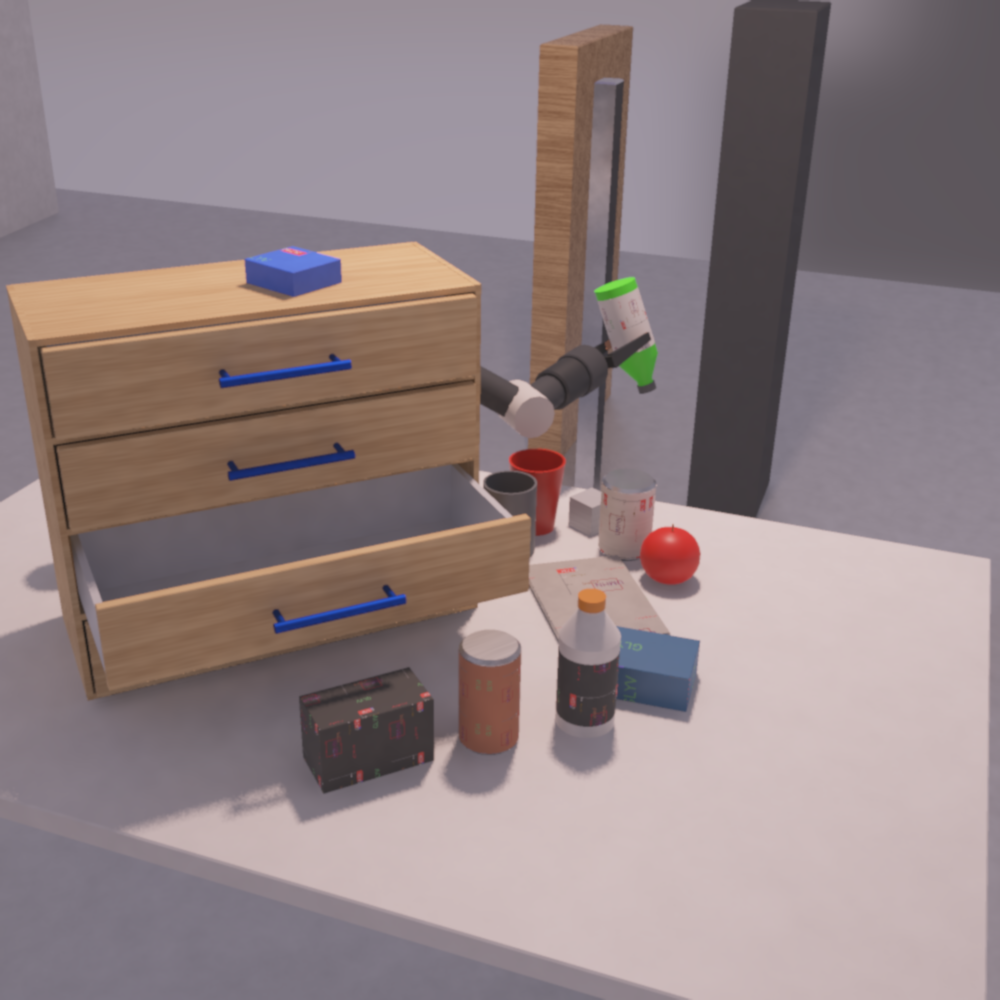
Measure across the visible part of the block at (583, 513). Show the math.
Real span: about 6.1 cm
Opposite edges: (583, 532), (585, 490)
Span in pixels = sqrt((585 - 583)^2 + (532 - 490)^2) = 42 px
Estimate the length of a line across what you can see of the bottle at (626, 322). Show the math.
Real span: about 19.0 cm
Opposite edges: (614, 282), (648, 392)
Span in pixels = sqrt((648 - 614)^2 + (392 - 282)^2) = 115 px
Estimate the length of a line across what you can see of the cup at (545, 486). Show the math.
Real span: about 10.3 cm
Opposite edges: (531, 449), (556, 514)
Span in pixels = sqrt((556 - 531)^2 + (514 - 449)^2) = 70 px
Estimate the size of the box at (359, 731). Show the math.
Real span: about 14.0 cm
Opposite edges: (302, 747), (433, 712)
Span in pixels = sqrt((433 - 302)^2 + (747 - 712)^2) = 136 px
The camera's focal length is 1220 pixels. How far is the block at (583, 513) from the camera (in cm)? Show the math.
Distance = focal length * real span / span in pixels = 1220 * 6.1 / 42 = 177.2 cm
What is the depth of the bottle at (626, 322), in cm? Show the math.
Distance = focal length * real span / span in pixels = 1220 * 19.0 / 115 = 201.6 cm
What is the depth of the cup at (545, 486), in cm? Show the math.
Distance = focal length * real span / span in pixels = 1220 * 10.3 / 70 = 179.5 cm
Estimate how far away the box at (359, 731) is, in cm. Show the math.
Distance = focal length * real span / span in pixels = 1220 * 14.0 / 136 = 125.6 cm
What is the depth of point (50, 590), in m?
1.59
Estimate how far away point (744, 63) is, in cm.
293.7
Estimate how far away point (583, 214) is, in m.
3.57
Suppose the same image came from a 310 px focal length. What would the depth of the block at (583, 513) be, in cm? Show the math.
Distance = focal length * real span / span in pixels = 310 * 6.1 / 42 = 45.0 cm
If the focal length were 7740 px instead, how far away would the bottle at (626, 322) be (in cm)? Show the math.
Distance = focal length * real span / span in pixels = 7740 * 19.0 / 115 = 1278.8 cm
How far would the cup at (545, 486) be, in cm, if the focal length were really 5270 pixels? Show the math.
Distance = focal length * real span / span in pixels = 5270 * 10.3 / 70 = 775.4 cm
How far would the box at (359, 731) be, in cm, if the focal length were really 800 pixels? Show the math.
Distance = focal length * real span / span in pixels = 800 * 14.0 / 136 = 82.4 cm
